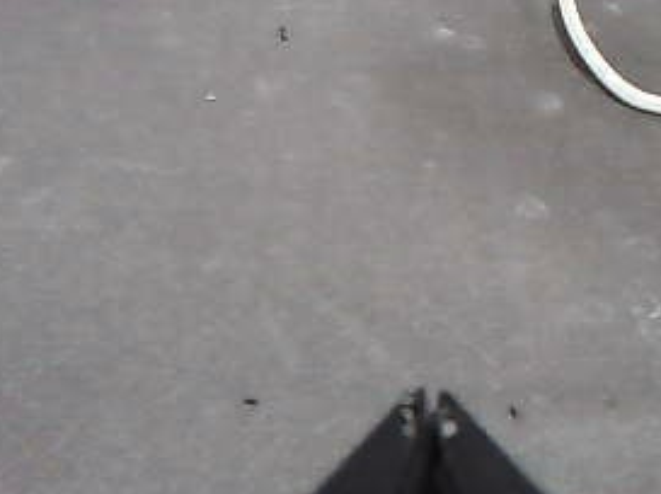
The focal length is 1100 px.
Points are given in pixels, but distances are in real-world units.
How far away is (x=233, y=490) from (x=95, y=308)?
0.086 meters

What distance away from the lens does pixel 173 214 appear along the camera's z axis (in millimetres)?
383

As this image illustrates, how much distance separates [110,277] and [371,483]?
258 mm

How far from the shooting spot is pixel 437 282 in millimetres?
357

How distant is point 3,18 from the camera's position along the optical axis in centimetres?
50.9

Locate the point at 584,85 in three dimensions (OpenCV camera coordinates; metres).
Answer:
(0.114, -0.072, 0.482)

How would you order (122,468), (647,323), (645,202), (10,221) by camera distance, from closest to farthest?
(122,468) → (647,323) → (10,221) → (645,202)

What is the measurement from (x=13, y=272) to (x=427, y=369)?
13.3 centimetres

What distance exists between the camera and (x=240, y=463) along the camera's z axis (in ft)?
0.950

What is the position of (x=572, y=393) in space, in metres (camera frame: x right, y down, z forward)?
(0.070, 0.043, 0.315)

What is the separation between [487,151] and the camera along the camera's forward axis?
0.428 metres

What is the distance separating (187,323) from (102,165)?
0.318ft

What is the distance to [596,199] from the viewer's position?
402 millimetres

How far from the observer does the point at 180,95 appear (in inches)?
17.90

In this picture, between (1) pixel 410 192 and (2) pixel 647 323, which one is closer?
(2) pixel 647 323

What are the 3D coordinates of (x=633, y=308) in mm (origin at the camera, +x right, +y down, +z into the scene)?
(98, 20, 348)

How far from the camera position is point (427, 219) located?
387mm

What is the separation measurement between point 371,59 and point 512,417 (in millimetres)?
231

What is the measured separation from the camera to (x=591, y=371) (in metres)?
0.323

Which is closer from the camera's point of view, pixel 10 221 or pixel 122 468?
pixel 122 468

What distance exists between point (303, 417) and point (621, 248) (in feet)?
0.454

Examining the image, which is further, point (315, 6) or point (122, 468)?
point (315, 6)

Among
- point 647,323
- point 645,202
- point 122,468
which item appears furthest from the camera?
point 645,202
